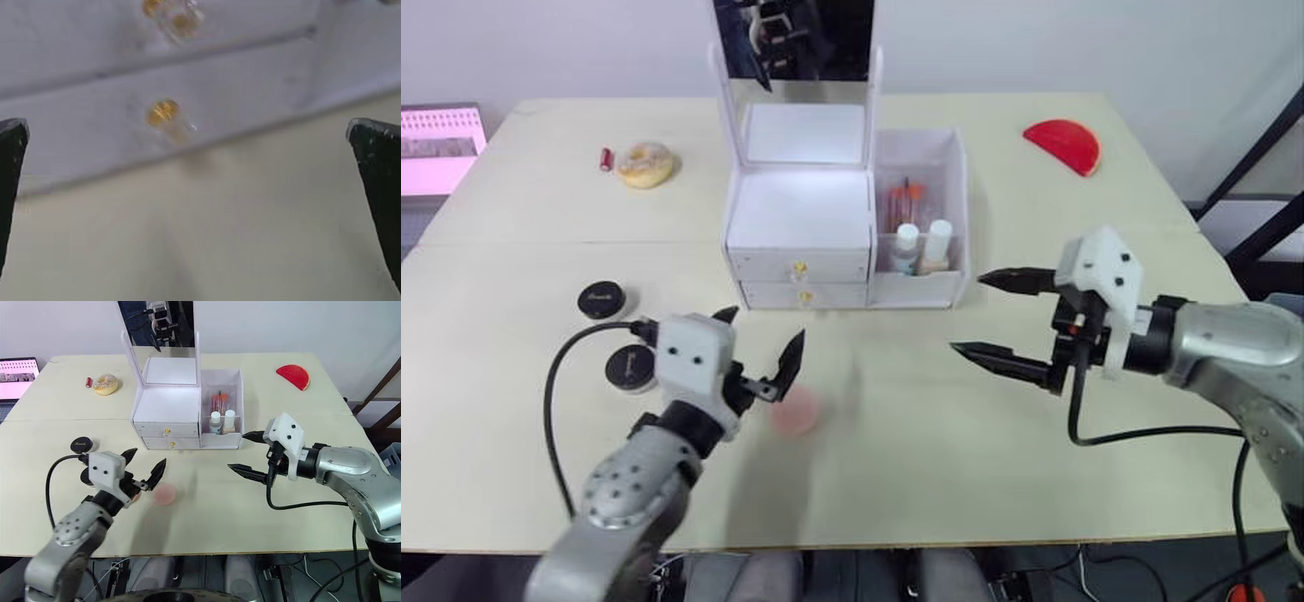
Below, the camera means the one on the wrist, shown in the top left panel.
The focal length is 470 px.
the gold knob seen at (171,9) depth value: 16.7 cm.
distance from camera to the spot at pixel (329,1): 20.5 cm.
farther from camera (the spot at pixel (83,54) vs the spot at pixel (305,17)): The spot at pixel (305,17).
